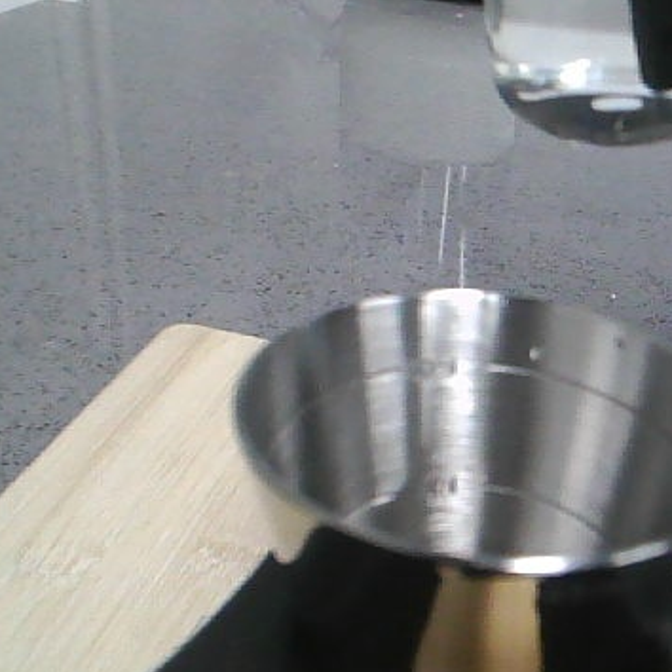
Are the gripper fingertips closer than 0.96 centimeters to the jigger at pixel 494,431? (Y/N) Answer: N
